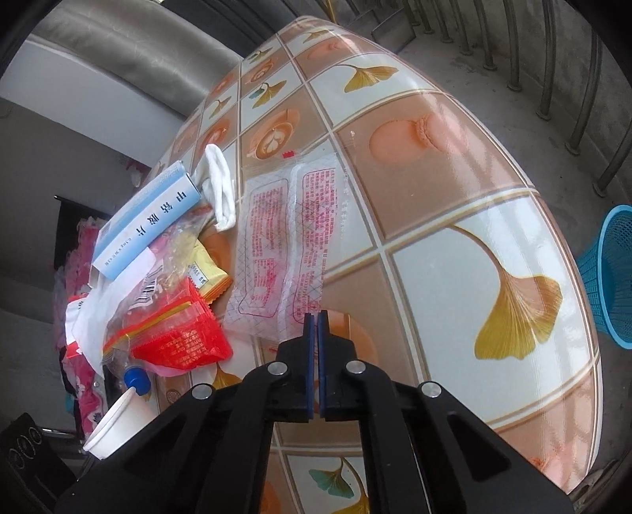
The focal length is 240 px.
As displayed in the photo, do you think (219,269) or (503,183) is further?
(219,269)

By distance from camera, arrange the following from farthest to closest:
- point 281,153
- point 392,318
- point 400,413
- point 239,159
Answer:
1. point 239,159
2. point 281,153
3. point 392,318
4. point 400,413

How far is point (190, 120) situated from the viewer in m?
0.387

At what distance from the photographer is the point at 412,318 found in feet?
0.328

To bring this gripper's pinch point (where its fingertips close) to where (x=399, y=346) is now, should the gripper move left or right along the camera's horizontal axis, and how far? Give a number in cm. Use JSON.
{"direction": "right", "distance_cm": 3.7}

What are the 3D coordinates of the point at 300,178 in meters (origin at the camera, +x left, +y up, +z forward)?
(0.010, 0.058, 0.165)

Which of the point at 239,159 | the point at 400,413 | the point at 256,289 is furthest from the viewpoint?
the point at 239,159

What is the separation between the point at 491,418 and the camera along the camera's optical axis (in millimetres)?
65

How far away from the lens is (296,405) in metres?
0.065

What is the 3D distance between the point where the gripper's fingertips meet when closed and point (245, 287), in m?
0.066

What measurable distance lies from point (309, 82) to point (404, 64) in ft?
0.314

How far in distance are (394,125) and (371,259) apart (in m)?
0.088

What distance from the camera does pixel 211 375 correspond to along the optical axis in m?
0.170

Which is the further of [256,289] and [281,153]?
[281,153]

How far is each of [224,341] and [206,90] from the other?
82.8 centimetres

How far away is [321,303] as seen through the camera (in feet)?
0.427

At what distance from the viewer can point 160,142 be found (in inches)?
29.81

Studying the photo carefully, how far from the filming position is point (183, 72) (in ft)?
1.708

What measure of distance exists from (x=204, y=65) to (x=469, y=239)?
88.2cm

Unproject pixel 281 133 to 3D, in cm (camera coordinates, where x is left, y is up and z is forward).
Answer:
(3.0, 11.3, 19.5)

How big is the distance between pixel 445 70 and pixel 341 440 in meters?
1.086

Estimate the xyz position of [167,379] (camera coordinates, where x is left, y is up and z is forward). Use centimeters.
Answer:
(16.1, -13.1, 20.8)

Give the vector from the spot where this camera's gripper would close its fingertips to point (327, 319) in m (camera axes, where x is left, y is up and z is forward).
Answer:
(-0.005, 0.010, -0.020)

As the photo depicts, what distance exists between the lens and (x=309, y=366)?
0.268 feet

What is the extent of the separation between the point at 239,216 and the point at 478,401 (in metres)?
0.203

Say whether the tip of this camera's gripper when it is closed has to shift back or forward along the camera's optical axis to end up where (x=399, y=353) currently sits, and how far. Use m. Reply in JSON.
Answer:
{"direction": "back", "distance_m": 0.030}

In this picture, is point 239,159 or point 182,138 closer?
point 239,159
